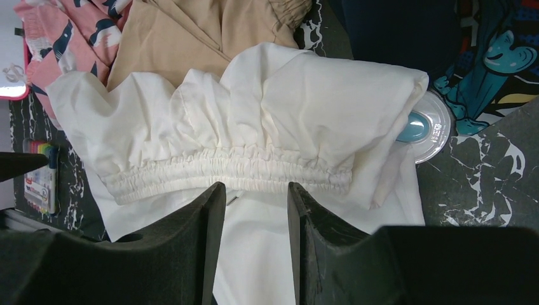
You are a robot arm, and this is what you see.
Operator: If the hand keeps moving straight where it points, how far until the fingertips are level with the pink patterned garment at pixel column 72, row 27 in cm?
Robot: 30.6 cm.
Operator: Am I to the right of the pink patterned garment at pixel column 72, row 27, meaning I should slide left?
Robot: Yes.
